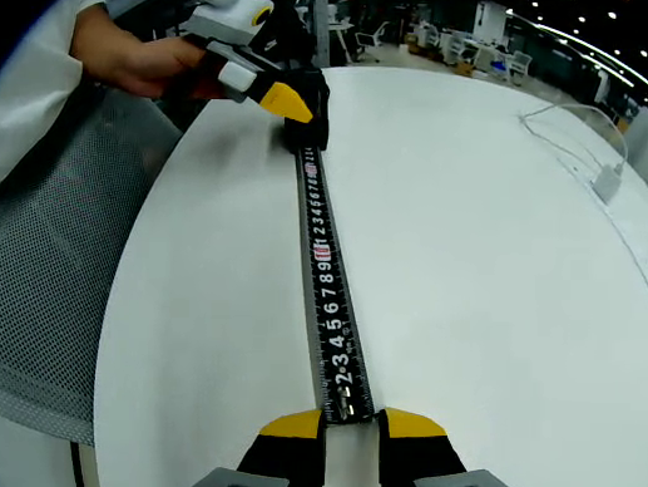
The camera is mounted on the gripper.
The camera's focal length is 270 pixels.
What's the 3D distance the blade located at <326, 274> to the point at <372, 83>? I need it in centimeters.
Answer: 41.2
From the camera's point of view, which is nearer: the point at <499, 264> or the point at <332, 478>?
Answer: point at <332, 478>
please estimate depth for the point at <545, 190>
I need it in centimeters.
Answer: 22.7
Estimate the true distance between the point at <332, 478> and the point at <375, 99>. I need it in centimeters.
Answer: 43.4
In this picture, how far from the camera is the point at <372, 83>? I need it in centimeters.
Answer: 41.6
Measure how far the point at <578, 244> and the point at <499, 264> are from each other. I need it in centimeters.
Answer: 12.5
